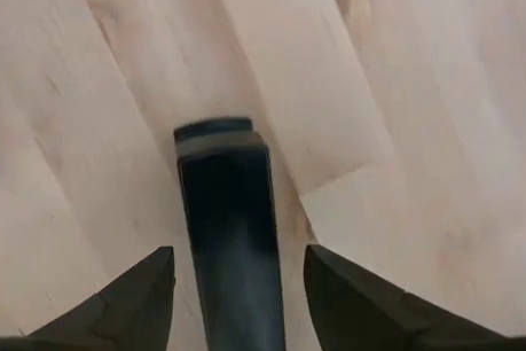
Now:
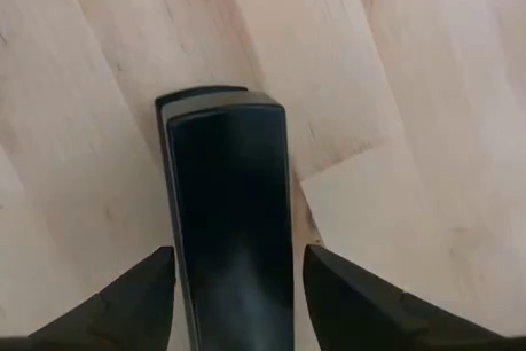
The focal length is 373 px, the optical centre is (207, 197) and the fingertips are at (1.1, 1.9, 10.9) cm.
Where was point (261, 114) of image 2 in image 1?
[251, 154]
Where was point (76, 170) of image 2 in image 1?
[110, 188]
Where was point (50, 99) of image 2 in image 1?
[90, 130]
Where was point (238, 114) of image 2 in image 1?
[233, 154]
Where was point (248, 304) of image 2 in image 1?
[245, 300]
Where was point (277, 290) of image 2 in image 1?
[269, 289]
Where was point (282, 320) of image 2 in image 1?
[274, 314]
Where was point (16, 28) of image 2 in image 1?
[63, 75]
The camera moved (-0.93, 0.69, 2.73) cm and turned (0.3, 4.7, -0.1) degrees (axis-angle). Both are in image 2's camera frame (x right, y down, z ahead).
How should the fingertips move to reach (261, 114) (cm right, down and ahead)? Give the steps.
Same point in image 1: (251, 154)
Lens distortion: small
Without the rotation = (251, 154) rotated by (-0.3, -4.7, 0.1) degrees = (220, 156)
Disparity in y = 156 - 114 = 42 px
Pixels from centre = 156 - 197 = -41 px
Depth = (focal length × move down - pixels from centre × move ahead) / disparity = (373 × 0.69 - (-41) × 2.73) / 42 = (257.37 - (-111.93)) / 42 = 369.3 / 42 = 8.8 cm
Right of the camera = (x - centre x) × depth / focal length = (261 - 207) × 8.8 / 373 = 1.3 cm
Down from the camera = (y - centre y) × depth / focal length = (114 - 197) × 8.8 / 373 = -2.0 cm
From the fingertips = (right, down, depth) - fingertips = (1.3, -2.0, 8.8) - (1.1, 1.9, 10.9) = (0.2, -3.9, -2.1) cm
Between the fingers? no
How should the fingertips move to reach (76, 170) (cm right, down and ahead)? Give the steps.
Same point in image 1: (110, 188)
Lens distortion: small
Without the rotation = (110, 188) rotated by (-0.3, -4.7, 0.1) degrees = (77, 190)
Disparity in y = 190 - 170 = 20 px
Pixels from centre = 190 - 197 = -7 px
Depth = (focal length × move down - pixels from centre × move ahead) / disparity = (373 × 0.69 - (-7) × 2.73) / 20 = (257.37 - (-19.11)) / 20 = 276.48 / 20 = 13.8 cm
Right of the camera = (x - centre x) × depth / focal length = (76 - 207) × 13.8 / 373 = -4.8 cm
Down from the camera = (y - centre y) × depth / focal length = (170 - 197) × 13.8 / 373 = -1.0 cm
From the fingertips = (right, down, depth) - fingertips = (-4.8, -1.0, 13.8) - (1.1, 1.9, 10.9) = (-5.9, -2.9, 2.9) cm
Between the fingers? no
